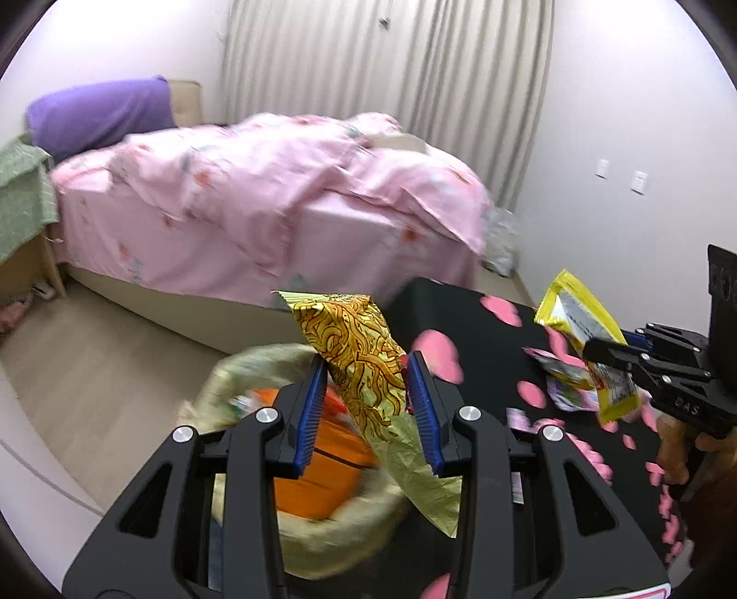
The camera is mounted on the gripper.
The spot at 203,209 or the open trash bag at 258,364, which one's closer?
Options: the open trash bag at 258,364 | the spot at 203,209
the open trash bag at 258,364
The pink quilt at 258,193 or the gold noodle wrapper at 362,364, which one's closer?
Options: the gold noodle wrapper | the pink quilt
the gold noodle wrapper
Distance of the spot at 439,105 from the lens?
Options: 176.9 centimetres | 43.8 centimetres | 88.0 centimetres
176.9 centimetres
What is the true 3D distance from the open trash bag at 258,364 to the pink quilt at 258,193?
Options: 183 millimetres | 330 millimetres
330 millimetres
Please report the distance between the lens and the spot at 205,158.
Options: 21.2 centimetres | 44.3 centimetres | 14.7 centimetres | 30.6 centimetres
44.3 centimetres
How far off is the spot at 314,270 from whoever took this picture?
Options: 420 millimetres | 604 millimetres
604 millimetres
